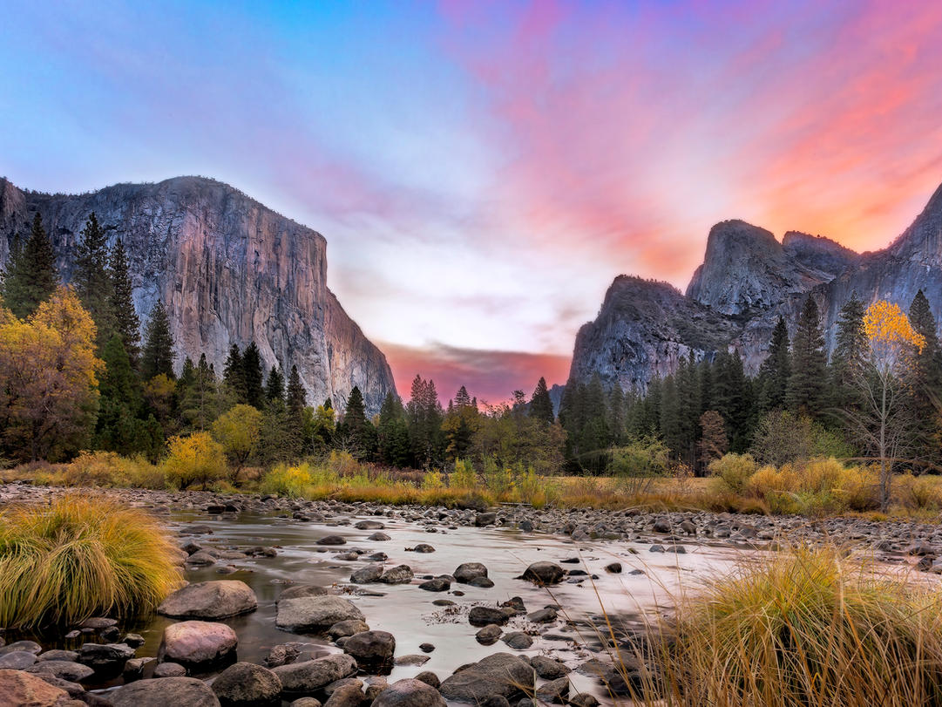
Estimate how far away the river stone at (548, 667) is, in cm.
423.4
